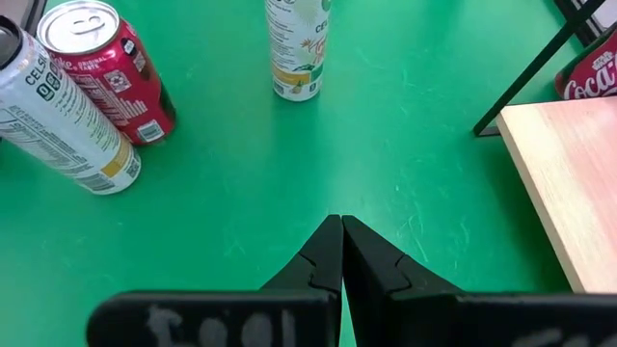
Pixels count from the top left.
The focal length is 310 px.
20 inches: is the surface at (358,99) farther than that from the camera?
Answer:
no
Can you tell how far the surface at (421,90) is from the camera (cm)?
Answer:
38.5 centimetres
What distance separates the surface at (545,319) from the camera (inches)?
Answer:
1.3 inches
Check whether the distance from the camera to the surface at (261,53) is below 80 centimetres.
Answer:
yes
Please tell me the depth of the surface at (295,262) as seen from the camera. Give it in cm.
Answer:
7.0 centimetres
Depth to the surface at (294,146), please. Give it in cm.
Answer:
33.9 centimetres
